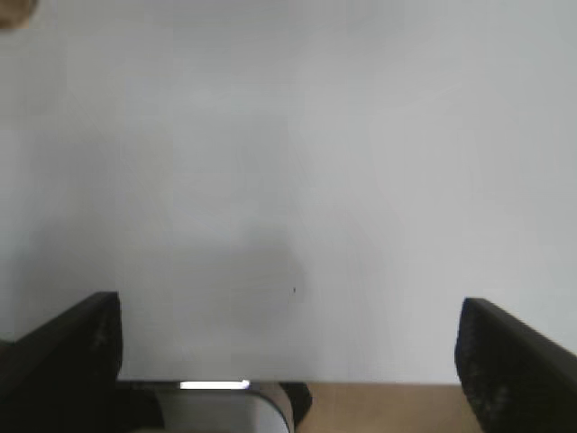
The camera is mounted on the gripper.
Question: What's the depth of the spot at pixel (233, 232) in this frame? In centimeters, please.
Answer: 30.5 centimeters

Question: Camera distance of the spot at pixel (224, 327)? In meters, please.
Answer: 0.303 meters

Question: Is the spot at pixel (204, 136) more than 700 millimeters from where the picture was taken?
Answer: No

